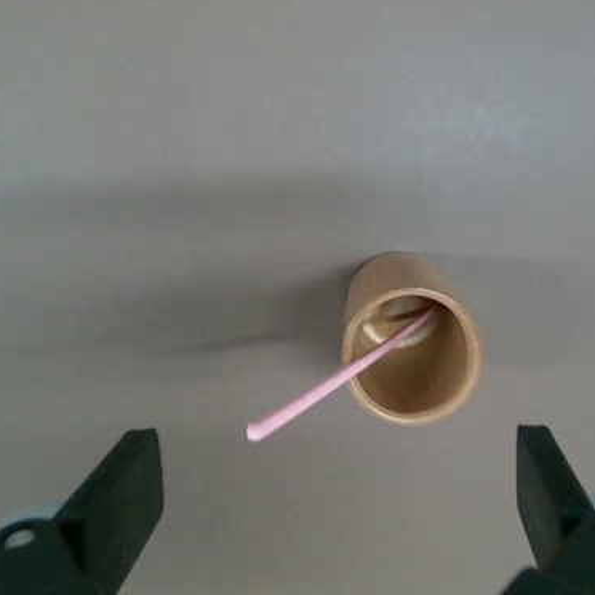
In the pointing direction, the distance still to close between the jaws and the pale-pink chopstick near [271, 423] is 12 cm.
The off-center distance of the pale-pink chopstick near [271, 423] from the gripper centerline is 4 cm to the left.
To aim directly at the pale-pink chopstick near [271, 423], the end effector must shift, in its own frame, down.
